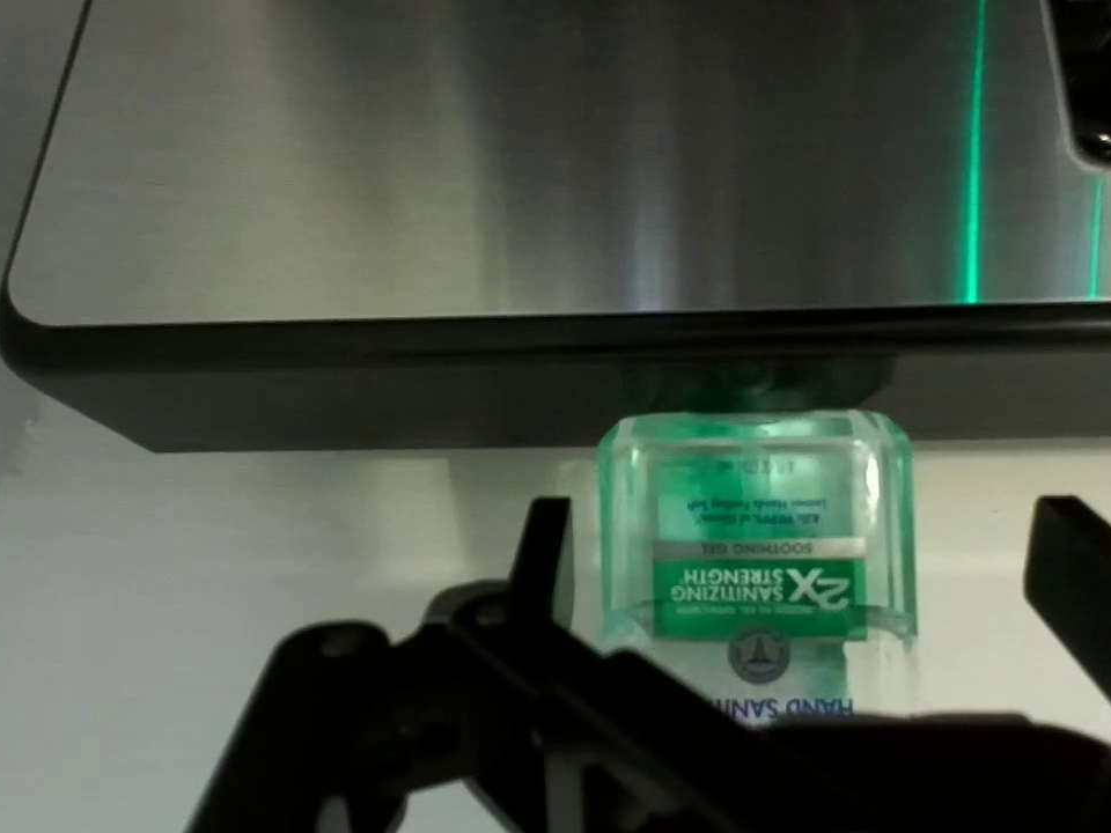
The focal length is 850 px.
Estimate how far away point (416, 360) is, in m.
0.182
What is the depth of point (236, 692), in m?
0.271
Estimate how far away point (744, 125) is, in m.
0.194
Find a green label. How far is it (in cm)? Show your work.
Location: (782, 585)
Edge pixels: (655, 592), (864, 588)
Span in the image = √((864 − 655)² + (592 − 588)²) = 209 px
Physical span ≈ 4.5 cm
Depth = focal length × physical span / span in the image = 850 × 4.5 / 209 = 18.3 cm
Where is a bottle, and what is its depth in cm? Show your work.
Location: (757, 505)
Edge pixels: (602, 570), (913, 566)
Span in the image = √((913 − 602)² + (570 − 566)²) = 311 px
Physical span ≈ 6.9 cm
Depth = focal length × physical span / span in the image = 850 × 6.9 / 311 = 18.9 cm
